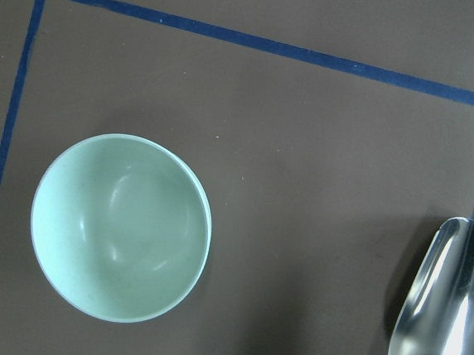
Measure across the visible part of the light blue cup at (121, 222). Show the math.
Actual size ≈ 13.7 cm
Edge pixels: (121, 134), (121, 321)
Apparent size = 321 - 134 = 187 px
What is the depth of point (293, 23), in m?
0.31
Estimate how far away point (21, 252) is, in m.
0.35
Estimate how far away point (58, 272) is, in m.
0.29
